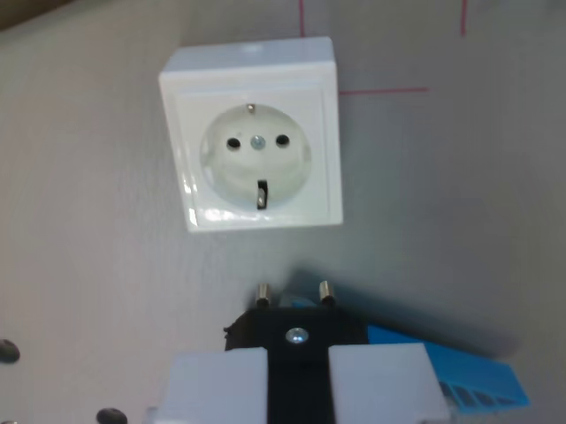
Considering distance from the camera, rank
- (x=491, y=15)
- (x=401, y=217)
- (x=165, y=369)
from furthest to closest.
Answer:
(x=165, y=369) → (x=401, y=217) → (x=491, y=15)

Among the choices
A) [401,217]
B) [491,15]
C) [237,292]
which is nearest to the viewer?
[491,15]

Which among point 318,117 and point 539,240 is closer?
point 318,117

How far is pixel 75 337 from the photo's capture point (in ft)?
0.95

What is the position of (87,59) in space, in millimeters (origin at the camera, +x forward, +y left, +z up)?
(225, 83, 66)

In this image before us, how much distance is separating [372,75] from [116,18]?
4.22 inches

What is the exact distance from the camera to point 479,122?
23.5cm

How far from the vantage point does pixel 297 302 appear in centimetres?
27.4

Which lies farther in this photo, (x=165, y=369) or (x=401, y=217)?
(x=165, y=369)

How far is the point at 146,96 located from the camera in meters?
0.23

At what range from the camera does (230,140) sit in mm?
204

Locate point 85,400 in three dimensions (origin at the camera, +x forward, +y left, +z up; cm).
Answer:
(31.2, 11.6, -10.6)

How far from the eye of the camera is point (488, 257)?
26.6 cm

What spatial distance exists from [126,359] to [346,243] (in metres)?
0.14

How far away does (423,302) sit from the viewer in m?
0.28

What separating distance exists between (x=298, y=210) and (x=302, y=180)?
0.46 inches

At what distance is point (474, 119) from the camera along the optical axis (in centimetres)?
23.5

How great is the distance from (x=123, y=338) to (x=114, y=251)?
0.06 m

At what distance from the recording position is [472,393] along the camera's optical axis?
0.864ft

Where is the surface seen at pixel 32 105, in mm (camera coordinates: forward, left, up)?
(234, 110, 48)

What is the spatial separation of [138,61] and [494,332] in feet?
0.73

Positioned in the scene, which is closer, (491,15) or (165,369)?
(491,15)

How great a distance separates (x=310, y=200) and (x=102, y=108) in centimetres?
10.5
